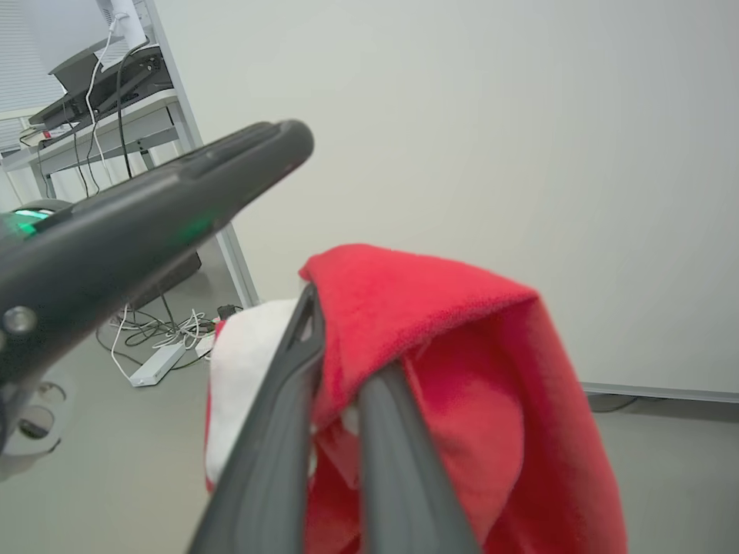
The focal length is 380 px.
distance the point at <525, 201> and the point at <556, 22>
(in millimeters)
approx 240 mm
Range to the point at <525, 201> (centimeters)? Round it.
That's 61 cm.
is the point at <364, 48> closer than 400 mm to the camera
no
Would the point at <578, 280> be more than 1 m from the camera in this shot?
no
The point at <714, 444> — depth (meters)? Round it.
Looks like 0.63 m.
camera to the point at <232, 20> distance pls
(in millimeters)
Estimated at 642 mm.
